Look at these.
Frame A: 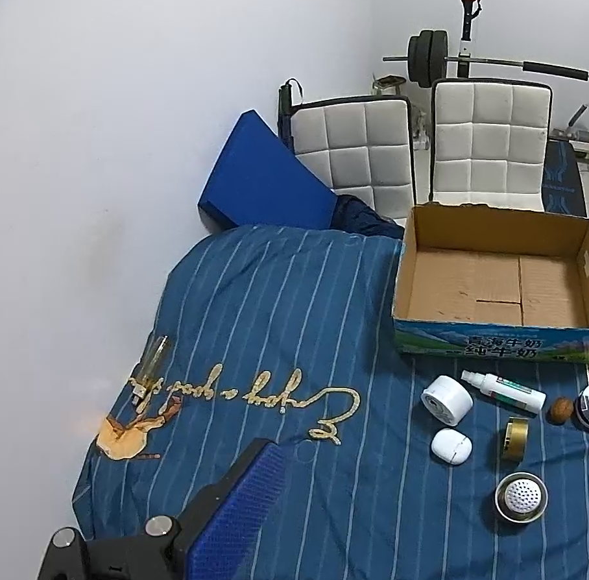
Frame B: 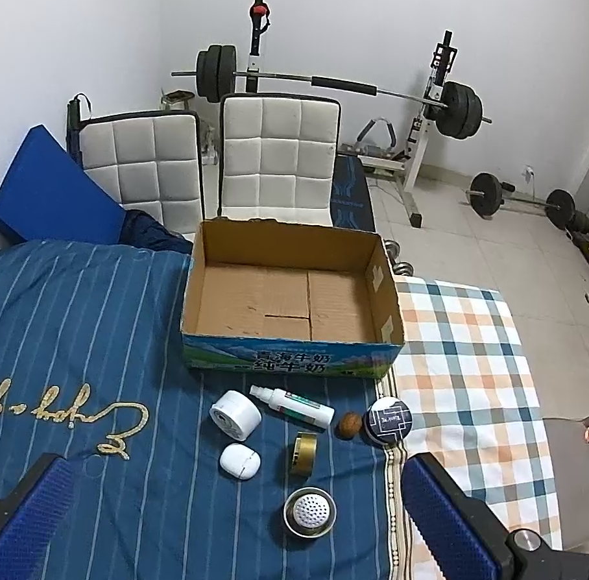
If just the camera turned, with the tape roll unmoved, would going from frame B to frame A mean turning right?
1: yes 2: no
2

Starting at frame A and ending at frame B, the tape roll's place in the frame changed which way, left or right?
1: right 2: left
2

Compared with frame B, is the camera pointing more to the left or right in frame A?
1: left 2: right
1

